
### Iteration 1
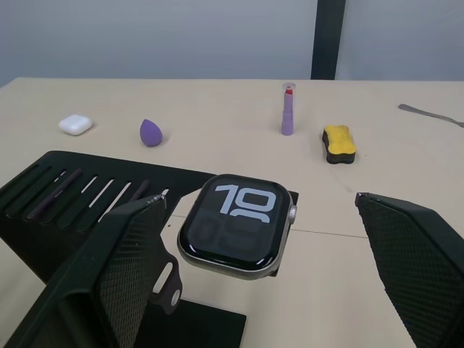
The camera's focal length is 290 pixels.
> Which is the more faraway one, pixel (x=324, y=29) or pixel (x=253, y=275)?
Pixel (x=324, y=29).

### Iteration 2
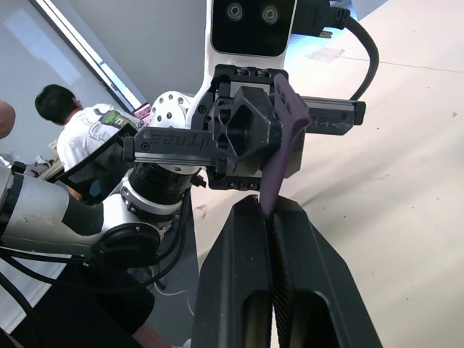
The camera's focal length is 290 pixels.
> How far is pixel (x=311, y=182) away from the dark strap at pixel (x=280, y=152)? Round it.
28 cm.
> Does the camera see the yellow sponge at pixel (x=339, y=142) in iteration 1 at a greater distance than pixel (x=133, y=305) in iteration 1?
Yes.
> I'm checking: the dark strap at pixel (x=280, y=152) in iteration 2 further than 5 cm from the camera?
Yes.

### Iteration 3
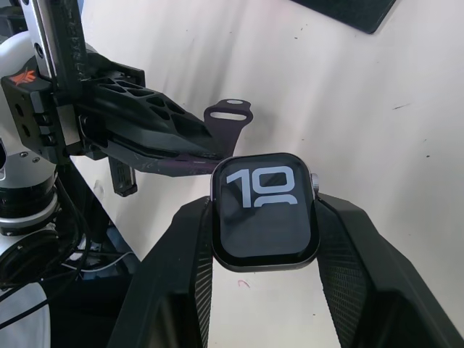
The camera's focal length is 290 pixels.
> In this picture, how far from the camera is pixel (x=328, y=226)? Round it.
8 cm.

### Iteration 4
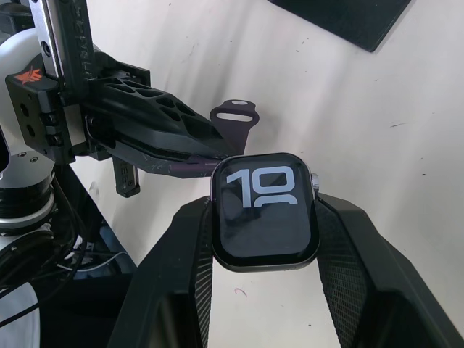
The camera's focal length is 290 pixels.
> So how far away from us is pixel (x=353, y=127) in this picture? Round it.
16 cm.
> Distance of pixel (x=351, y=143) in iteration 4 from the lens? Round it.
16 cm.
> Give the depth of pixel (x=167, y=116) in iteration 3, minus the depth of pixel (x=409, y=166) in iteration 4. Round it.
-3 cm.
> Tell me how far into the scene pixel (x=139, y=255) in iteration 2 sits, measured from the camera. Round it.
31 cm.
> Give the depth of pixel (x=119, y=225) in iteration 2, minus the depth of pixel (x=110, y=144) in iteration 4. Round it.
18 cm.
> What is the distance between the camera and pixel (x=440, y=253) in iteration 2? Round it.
20 cm.
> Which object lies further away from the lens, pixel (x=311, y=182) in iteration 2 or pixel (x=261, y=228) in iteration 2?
Pixel (x=311, y=182) in iteration 2.
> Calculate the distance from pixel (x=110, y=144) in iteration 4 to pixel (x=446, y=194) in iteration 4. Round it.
15 cm.
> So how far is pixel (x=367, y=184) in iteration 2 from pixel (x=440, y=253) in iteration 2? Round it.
10 cm.
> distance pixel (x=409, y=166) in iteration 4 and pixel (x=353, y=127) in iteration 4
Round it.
4 cm.
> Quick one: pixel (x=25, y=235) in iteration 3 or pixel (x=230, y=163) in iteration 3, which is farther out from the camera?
Pixel (x=25, y=235) in iteration 3.
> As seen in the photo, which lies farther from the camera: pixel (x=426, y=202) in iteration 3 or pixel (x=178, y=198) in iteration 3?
Pixel (x=178, y=198) in iteration 3.
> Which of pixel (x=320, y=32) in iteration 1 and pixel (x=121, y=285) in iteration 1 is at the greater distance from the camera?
Pixel (x=320, y=32) in iteration 1.
